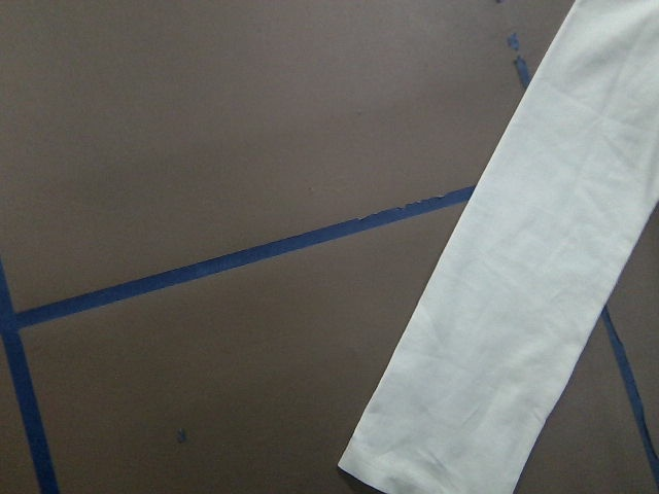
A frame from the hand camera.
The outstretched cuff near 412,467 — depth in centimetres? Format: JSON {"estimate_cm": 32.2}
Please report the distance between the lens and the point at 9,395. In centimetres, please. Format: JSON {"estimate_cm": 28.7}
How far is it from the point at 100,454 over to the outstretched cuff near 412,467 in centimetres? Format: JSON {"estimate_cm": 19.9}
Looking at this photo, what's the depth of the point at 100,454 in centimetres? Format: JSON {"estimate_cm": 29.2}
Is the point at 241,134 in excess of 20 centimeters from the lens? Format: JSON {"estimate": true}
Depth estimate for the point at 333,477, please. In centimetres, please. Format: JSON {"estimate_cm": 31.5}
Camera-to-point at 92,214 range in centimetres? Format: JSON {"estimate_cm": 30.6}
